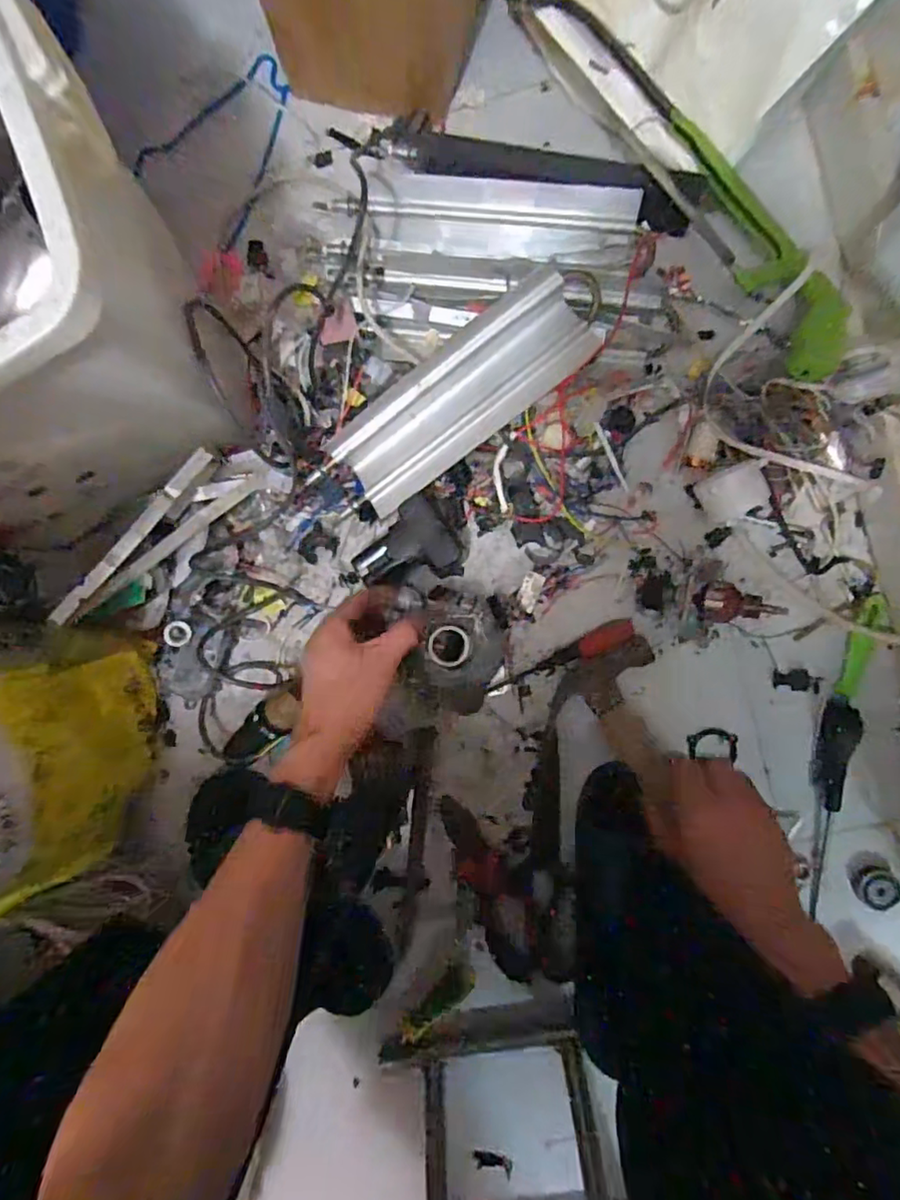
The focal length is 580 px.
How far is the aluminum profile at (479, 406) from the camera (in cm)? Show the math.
Edges: (329, 459), (562, 275)
Real span ~ 28.5 cm
Span in pixels = sqrt((562 - 329)**2 + (459 - 275)**2) = 297 px
Distance from the camera = focal length * real span / span in pixels = 580 * 28.5 / 297 = 55.7 cm
